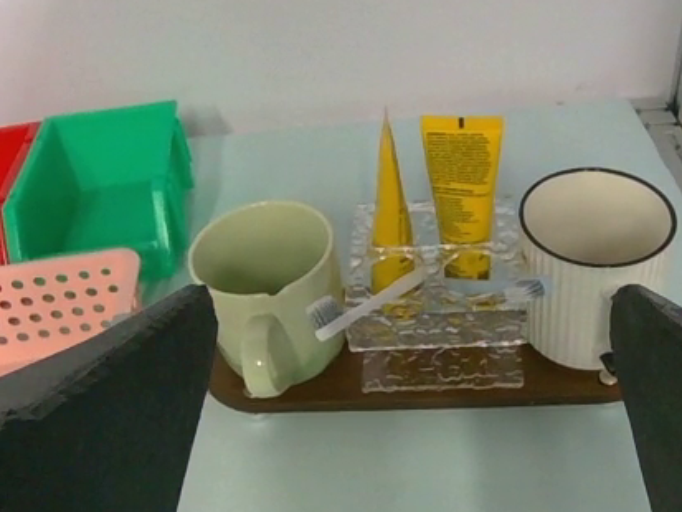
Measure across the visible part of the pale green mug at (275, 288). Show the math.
Real size: about 11.5 cm
Edge pixels: (244, 207), (310, 377)
Size in pixels = sqrt((310 - 244)^2 + (377 - 207)^2) = 182 px
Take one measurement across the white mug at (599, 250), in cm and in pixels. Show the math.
Real size: about 11.2 cm
Edge pixels: (594, 168), (607, 351)
Size in pixels = sqrt((607 - 594)^2 + (351 - 168)^2) = 183 px
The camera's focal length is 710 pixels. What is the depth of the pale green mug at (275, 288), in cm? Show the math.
Distance = focal length * real size / size in pixels = 710 * 11.5 / 182 = 44.9 cm
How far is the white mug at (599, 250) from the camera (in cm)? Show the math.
Distance = focal length * real size / size in pixels = 710 * 11.2 / 183 = 43.5 cm
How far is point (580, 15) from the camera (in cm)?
72.8
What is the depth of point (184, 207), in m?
0.651
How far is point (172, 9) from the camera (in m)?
0.698
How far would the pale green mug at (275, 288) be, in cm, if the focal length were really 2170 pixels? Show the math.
Distance = focal length * real size / size in pixels = 2170 * 11.5 / 182 = 137.1 cm
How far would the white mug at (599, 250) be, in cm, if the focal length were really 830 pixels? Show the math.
Distance = focal length * real size / size in pixels = 830 * 11.2 / 183 = 50.8 cm
